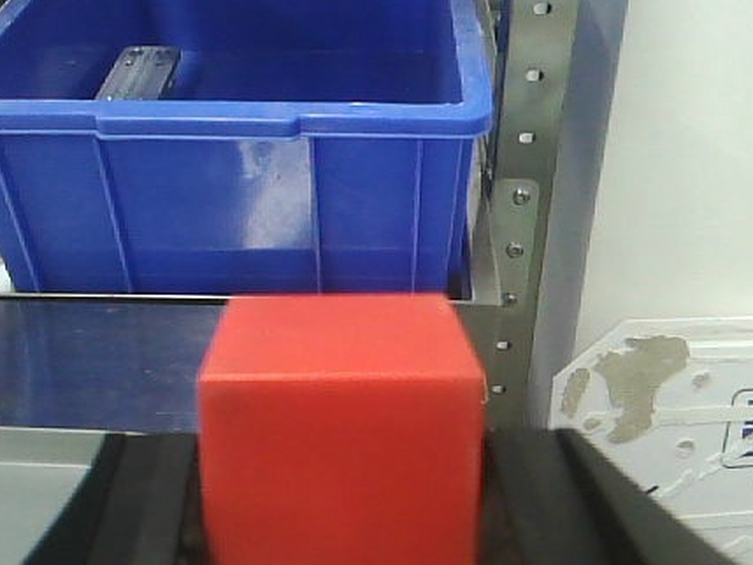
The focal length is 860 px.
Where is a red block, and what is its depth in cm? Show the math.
Pixel: (341, 402)
Edge pixels: (200, 457), (480, 457)
Size in the image = 480 - 200 = 280 px
Real size ~ 3.2 cm
Depth = focal length * real size / size in the image = 860 * 3.2 / 280 = 9.8 cm
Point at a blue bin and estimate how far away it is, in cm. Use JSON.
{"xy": [301, 160], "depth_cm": 54.3}
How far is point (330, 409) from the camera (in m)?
0.10
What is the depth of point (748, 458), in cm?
89.8
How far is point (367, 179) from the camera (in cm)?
55.2
